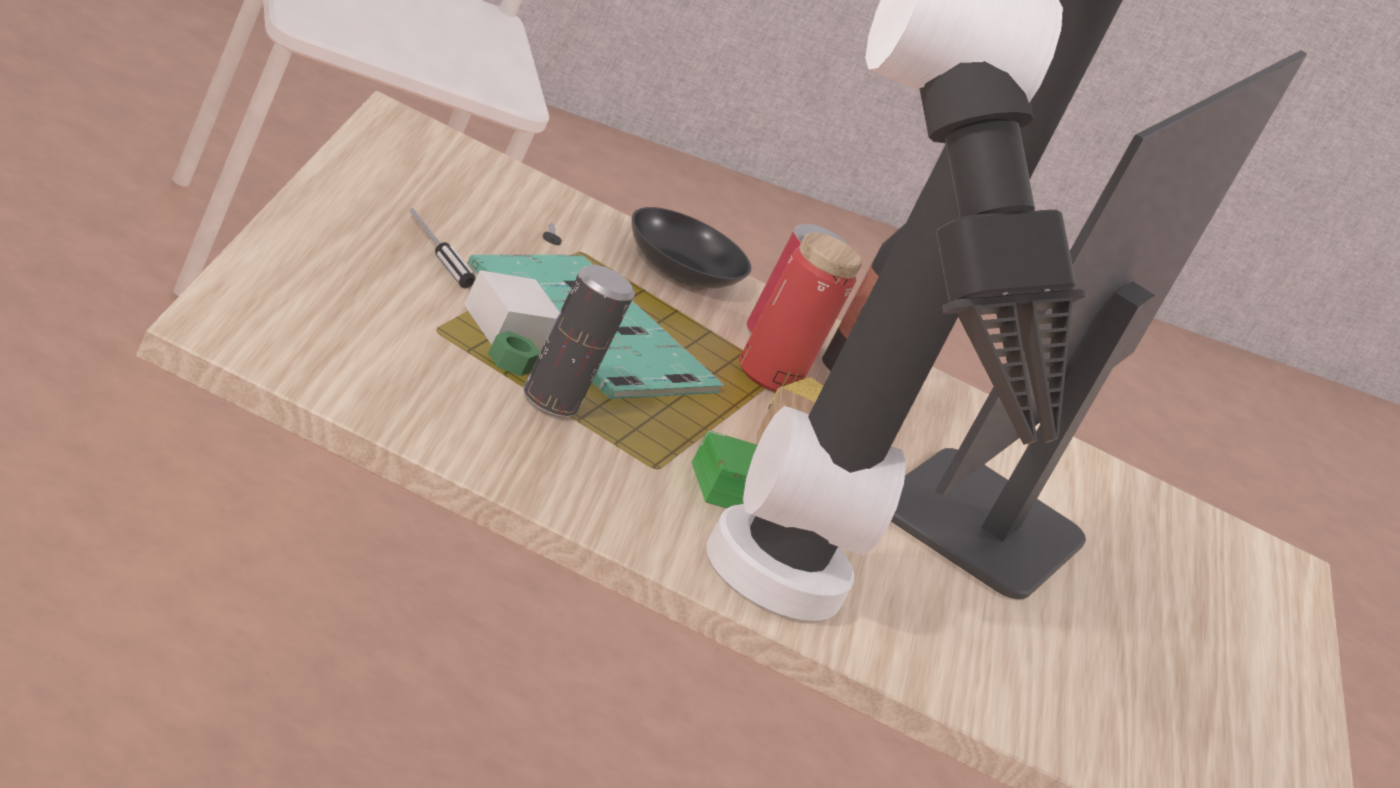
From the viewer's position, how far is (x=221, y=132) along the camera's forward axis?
4786 mm

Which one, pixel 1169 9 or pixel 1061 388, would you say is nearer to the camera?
pixel 1061 388

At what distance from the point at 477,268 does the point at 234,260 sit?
0.281 meters

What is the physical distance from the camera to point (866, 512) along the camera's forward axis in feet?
7.729

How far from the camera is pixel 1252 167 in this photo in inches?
232.48

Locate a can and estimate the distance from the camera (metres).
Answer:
[578,341], 2.476 metres

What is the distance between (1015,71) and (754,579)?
0.584 metres

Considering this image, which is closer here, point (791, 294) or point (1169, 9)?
point (791, 294)

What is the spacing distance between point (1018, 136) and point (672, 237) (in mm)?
1022

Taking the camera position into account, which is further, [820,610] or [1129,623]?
[1129,623]

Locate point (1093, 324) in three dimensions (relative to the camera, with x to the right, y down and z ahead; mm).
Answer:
(360, -64, 2582)

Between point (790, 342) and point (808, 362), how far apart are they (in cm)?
3.4

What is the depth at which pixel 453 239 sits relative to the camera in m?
2.748

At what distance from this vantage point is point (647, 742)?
3.727 metres

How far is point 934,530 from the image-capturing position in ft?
8.646

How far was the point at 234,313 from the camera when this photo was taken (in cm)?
242.1

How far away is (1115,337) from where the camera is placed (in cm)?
258.6

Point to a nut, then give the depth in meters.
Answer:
(514, 353), 2.543 meters

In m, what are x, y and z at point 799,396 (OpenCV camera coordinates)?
(0.094, 0.002, 2.651)
